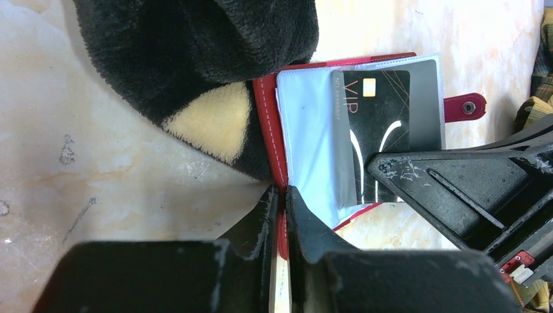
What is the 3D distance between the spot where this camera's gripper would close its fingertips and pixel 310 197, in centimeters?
2.1

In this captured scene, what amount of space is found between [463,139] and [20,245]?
344 mm

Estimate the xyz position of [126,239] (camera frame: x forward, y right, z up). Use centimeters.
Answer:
(11.4, -6.3, -3.4)

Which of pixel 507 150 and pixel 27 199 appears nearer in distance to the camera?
pixel 27 199

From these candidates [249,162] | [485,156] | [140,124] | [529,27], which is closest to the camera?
[140,124]

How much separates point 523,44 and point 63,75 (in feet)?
1.727

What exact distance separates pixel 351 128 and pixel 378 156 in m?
0.025

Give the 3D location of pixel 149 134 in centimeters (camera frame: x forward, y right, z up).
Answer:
(11.5, -5.4, 0.9)

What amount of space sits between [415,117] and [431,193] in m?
0.050

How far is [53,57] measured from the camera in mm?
96

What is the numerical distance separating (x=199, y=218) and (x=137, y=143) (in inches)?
1.69

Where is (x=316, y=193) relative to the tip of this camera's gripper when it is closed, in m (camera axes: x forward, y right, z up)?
(0.015, 0.021, -0.002)

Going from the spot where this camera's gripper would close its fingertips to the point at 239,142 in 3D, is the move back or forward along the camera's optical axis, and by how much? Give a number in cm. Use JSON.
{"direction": "back", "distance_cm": 2.1}

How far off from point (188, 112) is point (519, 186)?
7.11 inches

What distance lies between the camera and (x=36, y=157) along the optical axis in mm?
95

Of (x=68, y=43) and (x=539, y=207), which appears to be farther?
(x=539, y=207)

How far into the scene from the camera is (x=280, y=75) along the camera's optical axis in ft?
0.462

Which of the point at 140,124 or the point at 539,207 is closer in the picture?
the point at 140,124

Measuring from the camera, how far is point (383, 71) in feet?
0.567

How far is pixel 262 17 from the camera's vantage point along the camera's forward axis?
3.45 inches

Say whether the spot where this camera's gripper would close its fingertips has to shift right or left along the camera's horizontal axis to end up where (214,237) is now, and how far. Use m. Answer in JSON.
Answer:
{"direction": "left", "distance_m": 0.032}

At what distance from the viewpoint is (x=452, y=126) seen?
274mm

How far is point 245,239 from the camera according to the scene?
0.080 metres

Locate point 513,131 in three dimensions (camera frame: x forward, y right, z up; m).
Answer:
(0.382, 0.319, 0.035)

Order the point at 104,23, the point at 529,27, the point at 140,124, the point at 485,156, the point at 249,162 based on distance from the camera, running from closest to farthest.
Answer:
the point at 104,23
the point at 140,124
the point at 249,162
the point at 485,156
the point at 529,27

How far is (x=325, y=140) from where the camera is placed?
16.5 cm

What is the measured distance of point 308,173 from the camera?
0.159m
